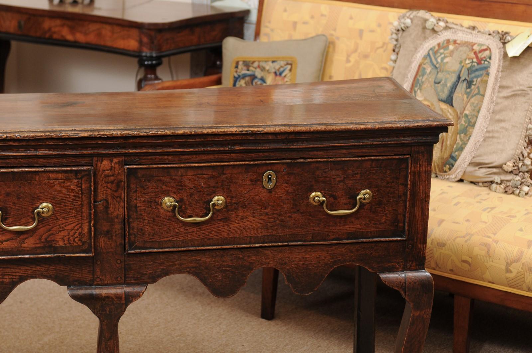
Q: From the dark wood furniture leg @ (269,292), how far is the beige pillow @ (273,61)?
A: 73 cm.
Q: How far into the scene is the brass bail handle @ (212,205), counting from the camera?
A: 219 cm.
Q: Which is nearer in depth, the dark wood furniture leg @ (269,292) or the drawer front panel @ (264,203)?
A: The drawer front panel.
